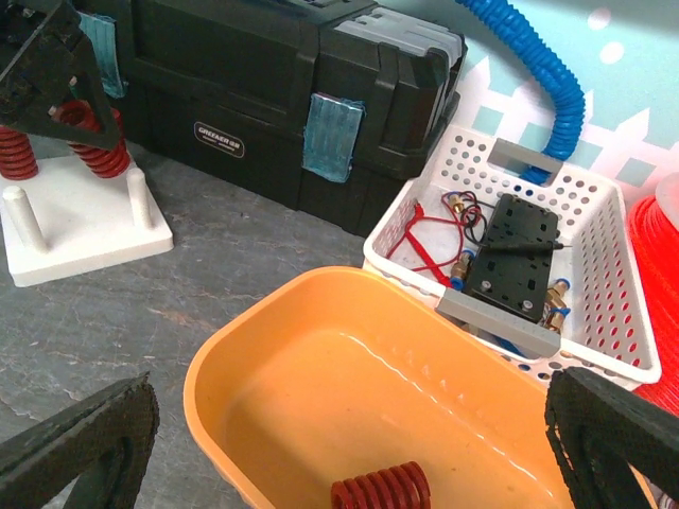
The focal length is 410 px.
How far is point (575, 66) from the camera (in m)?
0.438
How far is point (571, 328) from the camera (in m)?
0.381
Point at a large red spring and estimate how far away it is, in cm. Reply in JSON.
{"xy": [107, 164], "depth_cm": 30.3}
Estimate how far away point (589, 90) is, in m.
0.445
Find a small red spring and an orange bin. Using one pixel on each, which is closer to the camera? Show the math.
Small red spring: at (399, 487), depth ≈ 22.6 cm
Orange bin: at (337, 381), depth ≈ 29.9 cm
Depths: 22.6 < 29.9
Closer to the camera: small red spring
